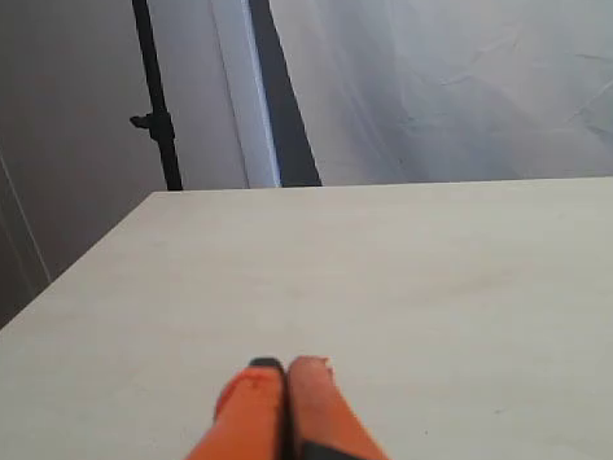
Need depth of the point at (261,77) from the camera. I need it in millimeters. No need to be exact.
941 millimeters.

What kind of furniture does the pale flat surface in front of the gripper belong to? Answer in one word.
Table

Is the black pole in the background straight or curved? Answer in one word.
Straight

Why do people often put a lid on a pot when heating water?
A lid keeps the heat in, so the water boils sooner.

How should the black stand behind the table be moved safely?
Hold it upright with a firm grip and move it slowly so it doesn't tip over.

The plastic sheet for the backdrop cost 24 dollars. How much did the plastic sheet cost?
24 dollars

